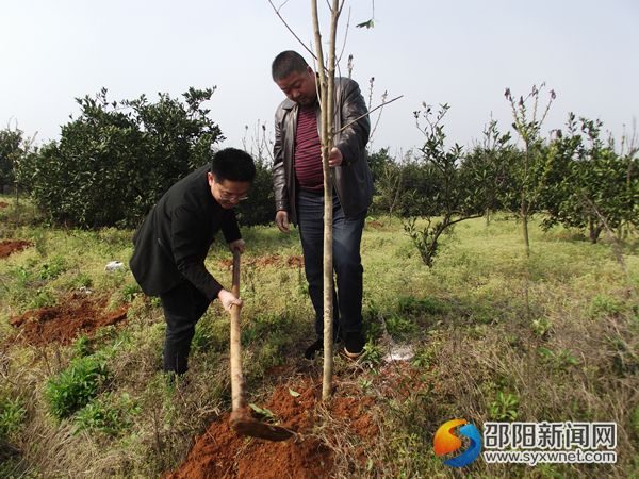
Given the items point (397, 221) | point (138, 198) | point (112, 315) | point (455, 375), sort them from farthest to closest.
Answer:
point (397, 221)
point (138, 198)
point (112, 315)
point (455, 375)

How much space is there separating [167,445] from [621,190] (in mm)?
7477

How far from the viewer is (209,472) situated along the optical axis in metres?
2.07

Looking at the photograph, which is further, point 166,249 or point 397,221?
point 397,221

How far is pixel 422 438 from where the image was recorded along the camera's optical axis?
201 centimetres

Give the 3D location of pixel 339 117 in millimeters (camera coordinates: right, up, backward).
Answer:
(109, 676, -2264)

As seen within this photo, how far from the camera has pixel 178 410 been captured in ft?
7.73

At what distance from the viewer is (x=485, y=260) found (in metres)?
6.11

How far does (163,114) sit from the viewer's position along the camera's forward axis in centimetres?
799

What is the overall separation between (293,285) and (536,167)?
510 centimetres

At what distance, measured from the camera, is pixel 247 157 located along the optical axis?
2.19m

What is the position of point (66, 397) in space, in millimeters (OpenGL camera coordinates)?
(-1669, -1044, -2695)

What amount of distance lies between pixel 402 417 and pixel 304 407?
572mm

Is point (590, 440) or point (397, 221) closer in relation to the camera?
point (590, 440)

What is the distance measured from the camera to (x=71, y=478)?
2.21m

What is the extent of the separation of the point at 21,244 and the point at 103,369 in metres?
5.98

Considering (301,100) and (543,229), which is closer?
(301,100)

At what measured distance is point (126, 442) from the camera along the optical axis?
2318 mm

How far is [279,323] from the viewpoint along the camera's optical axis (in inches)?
137

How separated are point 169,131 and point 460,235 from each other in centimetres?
656

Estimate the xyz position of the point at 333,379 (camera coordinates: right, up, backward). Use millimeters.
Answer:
(90, -872, -2543)

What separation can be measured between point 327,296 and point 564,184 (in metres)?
6.69

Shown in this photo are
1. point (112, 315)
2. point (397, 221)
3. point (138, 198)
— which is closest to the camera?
point (112, 315)
